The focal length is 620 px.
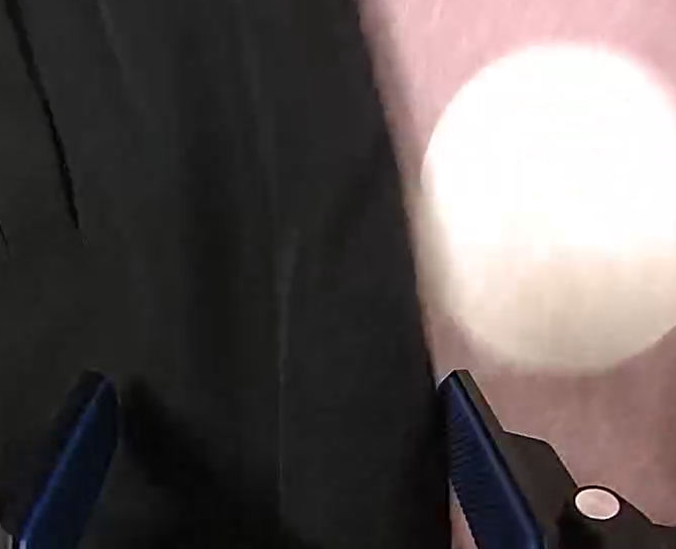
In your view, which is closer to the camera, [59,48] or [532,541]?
[532,541]

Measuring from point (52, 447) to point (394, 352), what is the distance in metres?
0.077

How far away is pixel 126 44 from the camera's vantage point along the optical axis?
0.141 meters

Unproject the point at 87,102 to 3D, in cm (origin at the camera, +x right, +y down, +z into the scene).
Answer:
(-6.5, -4.4, 14.7)

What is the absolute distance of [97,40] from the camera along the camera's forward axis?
0.146 metres

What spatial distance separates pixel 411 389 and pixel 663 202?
7.6cm

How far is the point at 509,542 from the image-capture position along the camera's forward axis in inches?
3.43

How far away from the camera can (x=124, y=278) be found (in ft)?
0.493

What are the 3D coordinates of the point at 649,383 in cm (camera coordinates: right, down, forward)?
(8.0, 2.9, 14.4)

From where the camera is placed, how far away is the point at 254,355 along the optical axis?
148 millimetres

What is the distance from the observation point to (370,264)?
0.141 metres

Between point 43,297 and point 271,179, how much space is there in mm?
72

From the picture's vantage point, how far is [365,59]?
0.139 metres

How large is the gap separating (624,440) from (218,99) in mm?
135

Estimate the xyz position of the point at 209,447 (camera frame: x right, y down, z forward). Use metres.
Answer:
(-0.032, 0.044, 0.151)

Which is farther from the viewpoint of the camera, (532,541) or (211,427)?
(211,427)

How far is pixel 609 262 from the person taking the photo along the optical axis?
14.2 cm

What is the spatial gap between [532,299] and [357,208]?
4.9 centimetres

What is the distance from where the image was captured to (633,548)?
73 millimetres

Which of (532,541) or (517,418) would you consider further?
(517,418)

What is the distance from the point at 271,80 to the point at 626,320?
0.104 metres
